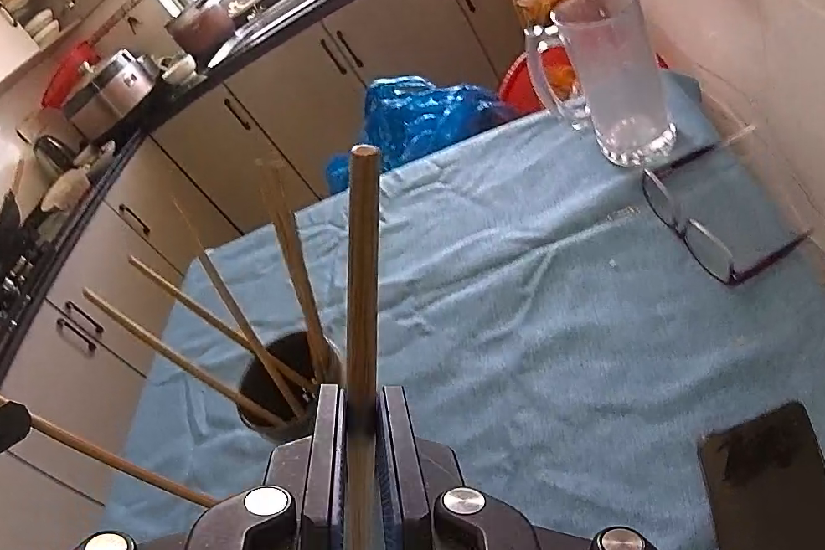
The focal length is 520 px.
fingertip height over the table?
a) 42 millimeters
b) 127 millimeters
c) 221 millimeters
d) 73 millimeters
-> c
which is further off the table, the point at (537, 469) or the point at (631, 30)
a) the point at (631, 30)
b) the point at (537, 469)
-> a
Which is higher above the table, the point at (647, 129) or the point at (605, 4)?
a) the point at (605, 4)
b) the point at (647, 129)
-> a
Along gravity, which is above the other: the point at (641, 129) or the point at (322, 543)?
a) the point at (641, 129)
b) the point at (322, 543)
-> b
